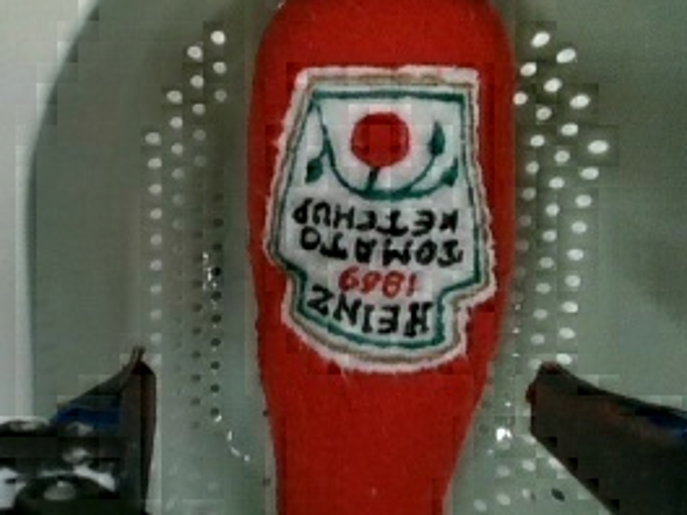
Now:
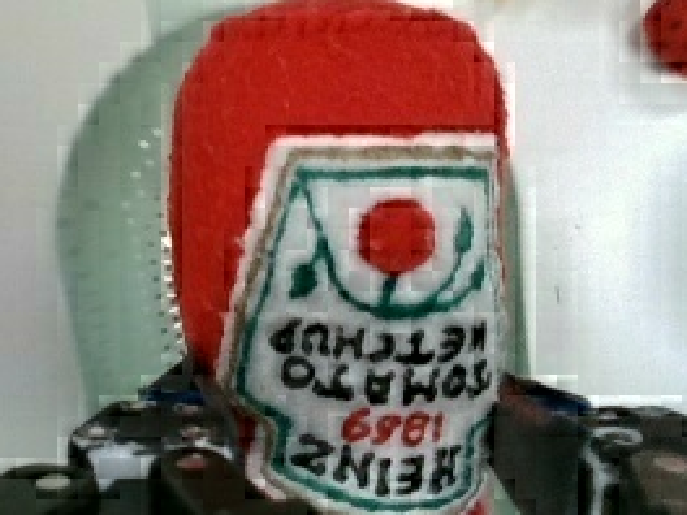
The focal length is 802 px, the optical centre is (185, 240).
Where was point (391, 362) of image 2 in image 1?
moved
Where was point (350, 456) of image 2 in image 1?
moved
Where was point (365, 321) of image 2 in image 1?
moved
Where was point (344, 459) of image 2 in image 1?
moved
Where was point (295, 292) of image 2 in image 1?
moved
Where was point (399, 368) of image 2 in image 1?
moved
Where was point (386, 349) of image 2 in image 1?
moved
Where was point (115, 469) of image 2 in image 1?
moved
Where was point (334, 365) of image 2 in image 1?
moved
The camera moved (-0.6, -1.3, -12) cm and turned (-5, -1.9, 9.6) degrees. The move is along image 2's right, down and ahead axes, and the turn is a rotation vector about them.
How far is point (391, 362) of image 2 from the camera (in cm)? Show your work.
In image 1: it moved, so can't triangulate
Depth by eye ≈ 13.5 cm
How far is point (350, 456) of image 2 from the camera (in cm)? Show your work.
In image 1: it moved, so can't triangulate
Depth by eye ≈ 13.8 cm
